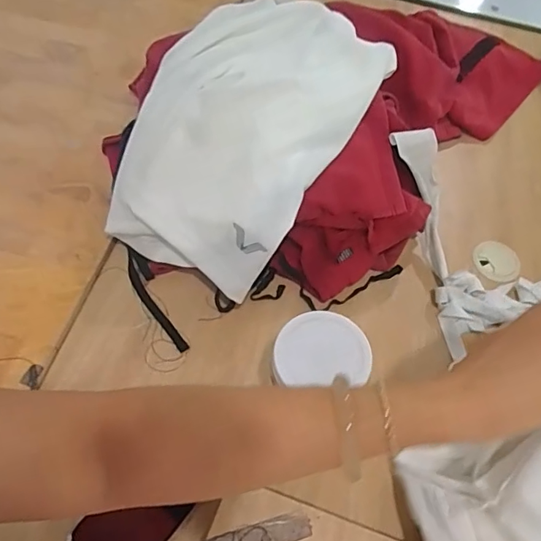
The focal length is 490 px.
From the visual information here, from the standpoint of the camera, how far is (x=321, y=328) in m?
0.453

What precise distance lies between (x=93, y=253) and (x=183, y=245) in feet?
0.437

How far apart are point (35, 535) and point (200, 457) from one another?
0.277 m

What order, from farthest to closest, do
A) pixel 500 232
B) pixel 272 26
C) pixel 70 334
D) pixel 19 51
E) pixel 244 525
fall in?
pixel 19 51
pixel 500 232
pixel 272 26
pixel 70 334
pixel 244 525

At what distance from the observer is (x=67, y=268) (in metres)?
0.608

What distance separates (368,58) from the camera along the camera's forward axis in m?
0.607

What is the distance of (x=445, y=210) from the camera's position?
0.704 meters

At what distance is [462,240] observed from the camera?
2.252 ft

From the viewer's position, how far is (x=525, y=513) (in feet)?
1.118

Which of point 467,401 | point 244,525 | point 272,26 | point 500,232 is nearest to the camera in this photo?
point 467,401

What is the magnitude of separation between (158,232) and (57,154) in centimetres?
24.3

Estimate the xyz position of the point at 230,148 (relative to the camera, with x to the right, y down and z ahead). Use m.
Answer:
(-0.042, -0.132, 0.538)

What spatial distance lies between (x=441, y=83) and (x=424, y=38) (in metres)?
0.077

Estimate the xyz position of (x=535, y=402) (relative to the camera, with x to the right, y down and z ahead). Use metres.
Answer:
(0.168, 0.083, 0.299)

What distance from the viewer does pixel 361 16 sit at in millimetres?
798

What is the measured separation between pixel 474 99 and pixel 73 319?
2.307 ft

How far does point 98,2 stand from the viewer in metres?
0.925

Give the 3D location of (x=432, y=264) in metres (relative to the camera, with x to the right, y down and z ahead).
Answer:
(0.220, -0.009, 0.656)

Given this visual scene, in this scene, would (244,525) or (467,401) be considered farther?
(244,525)

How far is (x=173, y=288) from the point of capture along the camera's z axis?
0.615 m

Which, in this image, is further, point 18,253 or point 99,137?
point 99,137

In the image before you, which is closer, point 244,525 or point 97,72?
point 244,525

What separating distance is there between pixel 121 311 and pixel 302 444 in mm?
357
